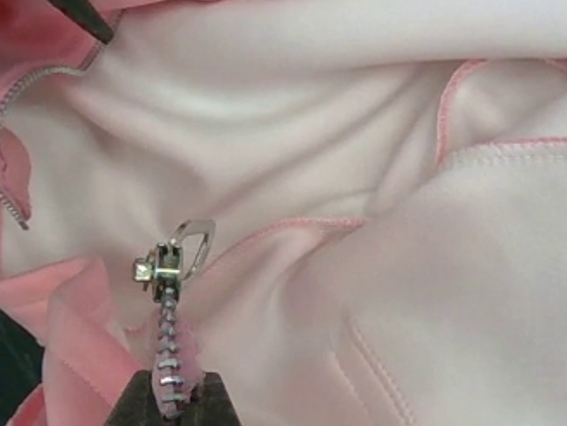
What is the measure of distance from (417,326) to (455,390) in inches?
1.07

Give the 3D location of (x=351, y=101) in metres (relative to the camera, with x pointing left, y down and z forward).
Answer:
(-0.026, -0.043, 0.304)

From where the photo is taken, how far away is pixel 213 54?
0.310 metres

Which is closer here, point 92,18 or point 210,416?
point 210,416

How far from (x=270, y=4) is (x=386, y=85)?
0.054m

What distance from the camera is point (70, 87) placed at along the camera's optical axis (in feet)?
1.082

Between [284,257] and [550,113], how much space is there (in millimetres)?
110

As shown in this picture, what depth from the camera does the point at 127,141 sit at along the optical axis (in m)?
0.319

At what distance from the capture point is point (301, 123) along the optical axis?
0.309 meters

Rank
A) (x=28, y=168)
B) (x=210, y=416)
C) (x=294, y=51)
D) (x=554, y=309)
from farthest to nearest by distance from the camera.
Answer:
(x=28, y=168), (x=294, y=51), (x=554, y=309), (x=210, y=416)

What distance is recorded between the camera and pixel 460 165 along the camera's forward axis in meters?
0.266

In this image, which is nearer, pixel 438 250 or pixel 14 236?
pixel 438 250

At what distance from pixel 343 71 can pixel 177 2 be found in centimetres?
7.6

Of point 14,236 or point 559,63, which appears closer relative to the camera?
point 559,63

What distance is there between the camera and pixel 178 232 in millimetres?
318

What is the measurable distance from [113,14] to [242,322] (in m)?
0.139

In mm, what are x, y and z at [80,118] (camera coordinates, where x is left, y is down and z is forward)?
(97, -44, 356)

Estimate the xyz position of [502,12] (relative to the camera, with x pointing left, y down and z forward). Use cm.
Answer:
(-7.4, -6.8, 27.5)

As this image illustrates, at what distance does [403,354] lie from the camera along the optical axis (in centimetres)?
28.7

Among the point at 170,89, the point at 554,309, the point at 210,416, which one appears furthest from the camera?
the point at 170,89

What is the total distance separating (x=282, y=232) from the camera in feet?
1.000

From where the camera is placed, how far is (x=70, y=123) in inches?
14.09

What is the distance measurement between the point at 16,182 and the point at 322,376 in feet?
0.541
